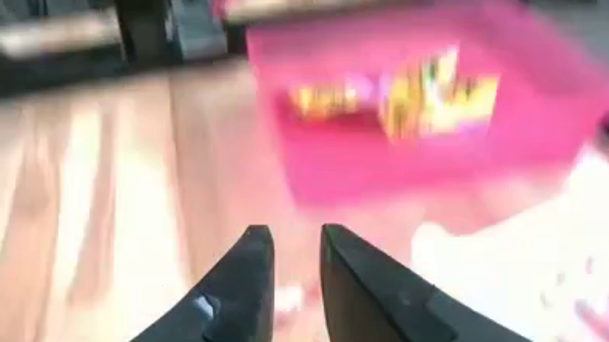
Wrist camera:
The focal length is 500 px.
### Say the depth of pixel (370,87).
0.486 metres

### Give an estimate of the distance between pixel (255,327) and pixel (73,50).
0.556 metres

### how far away is pixel (321,208) from pixel (370,87)
0.159 metres

### camera to pixel (321,208) distance pls
0.380 metres

